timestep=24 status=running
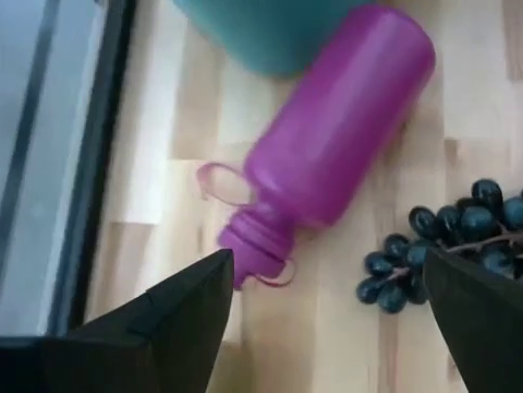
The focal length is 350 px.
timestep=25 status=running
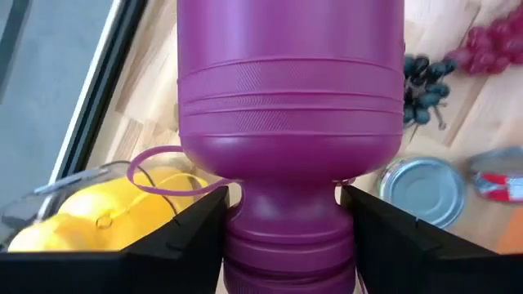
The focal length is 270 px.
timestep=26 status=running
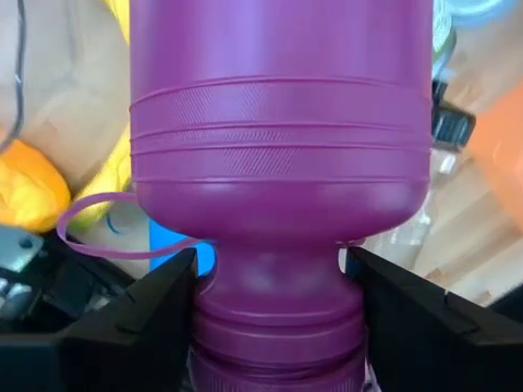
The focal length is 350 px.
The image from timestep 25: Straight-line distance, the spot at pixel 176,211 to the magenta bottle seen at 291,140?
About 22.9 cm
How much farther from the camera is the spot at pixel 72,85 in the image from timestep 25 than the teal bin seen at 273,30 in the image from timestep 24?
99.8 cm
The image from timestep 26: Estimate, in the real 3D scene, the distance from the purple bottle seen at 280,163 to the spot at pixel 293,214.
About 1.1 cm
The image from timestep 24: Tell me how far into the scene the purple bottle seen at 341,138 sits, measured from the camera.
About 19.8 cm
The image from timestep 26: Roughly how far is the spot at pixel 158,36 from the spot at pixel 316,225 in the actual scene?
About 5.4 cm
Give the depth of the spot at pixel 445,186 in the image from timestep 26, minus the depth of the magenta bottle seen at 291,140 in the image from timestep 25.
25.6 cm
